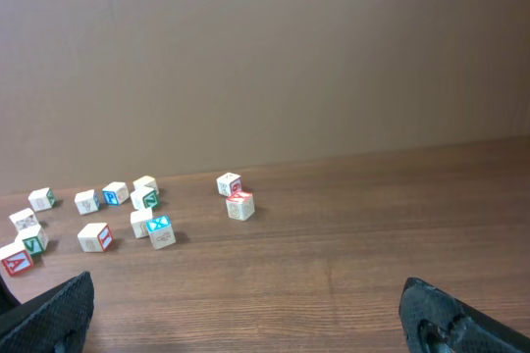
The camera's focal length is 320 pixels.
Is it false that the pale cube at pixel 139,216 sits left of the photo's centre? Answer: no
In the camera image, with column numbers increasing leftward, does the pale cube at pixel 139,216 have a larger or smaller column number than the gripper? Answer: larger
